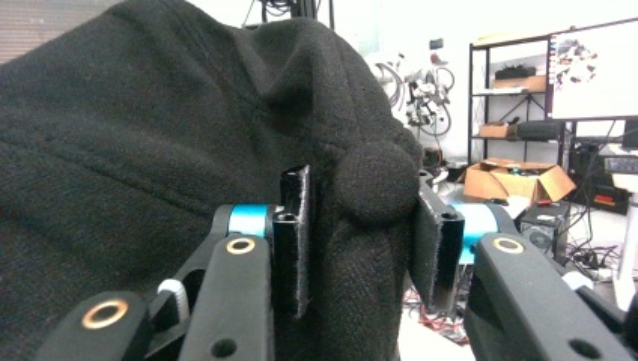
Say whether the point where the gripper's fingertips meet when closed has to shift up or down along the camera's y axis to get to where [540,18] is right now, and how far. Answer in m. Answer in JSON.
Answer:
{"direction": "up", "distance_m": 1.263}

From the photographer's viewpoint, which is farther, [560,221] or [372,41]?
[372,41]

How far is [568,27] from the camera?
2414mm

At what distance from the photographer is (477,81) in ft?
9.993

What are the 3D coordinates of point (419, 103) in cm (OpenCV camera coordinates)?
(92.8, -71.5, 303.2)

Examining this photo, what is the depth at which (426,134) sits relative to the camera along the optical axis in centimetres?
349.3

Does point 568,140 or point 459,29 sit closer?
point 568,140

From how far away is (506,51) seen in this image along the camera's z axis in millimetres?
2837

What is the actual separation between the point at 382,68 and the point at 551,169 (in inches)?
60.67

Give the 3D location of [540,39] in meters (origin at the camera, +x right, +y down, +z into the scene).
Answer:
(1.683, -1.064, 2.461)

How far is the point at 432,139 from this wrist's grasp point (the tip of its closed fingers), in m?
3.574

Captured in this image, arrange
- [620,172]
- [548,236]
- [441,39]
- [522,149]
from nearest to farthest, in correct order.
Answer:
[620,172] < [548,236] < [522,149] < [441,39]

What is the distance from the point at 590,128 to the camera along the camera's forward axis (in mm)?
2433

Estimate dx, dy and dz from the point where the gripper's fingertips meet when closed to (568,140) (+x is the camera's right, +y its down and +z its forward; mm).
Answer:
(1920, -312, 2401)

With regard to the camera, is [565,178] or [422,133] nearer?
[565,178]

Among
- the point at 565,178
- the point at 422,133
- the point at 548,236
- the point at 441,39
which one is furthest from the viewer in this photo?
the point at 422,133

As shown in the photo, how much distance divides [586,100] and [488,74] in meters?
1.820

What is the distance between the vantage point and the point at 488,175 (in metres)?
2.447

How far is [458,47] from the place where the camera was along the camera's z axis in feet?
10.000

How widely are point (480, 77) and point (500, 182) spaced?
3.865ft

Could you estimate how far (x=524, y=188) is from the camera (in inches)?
88.59

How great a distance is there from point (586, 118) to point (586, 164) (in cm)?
123.1

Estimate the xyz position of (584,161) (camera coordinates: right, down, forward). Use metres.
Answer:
(1.880, -0.130, 2.296)

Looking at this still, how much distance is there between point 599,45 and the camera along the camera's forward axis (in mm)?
1263

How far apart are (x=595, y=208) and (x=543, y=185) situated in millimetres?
502

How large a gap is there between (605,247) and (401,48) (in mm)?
2567
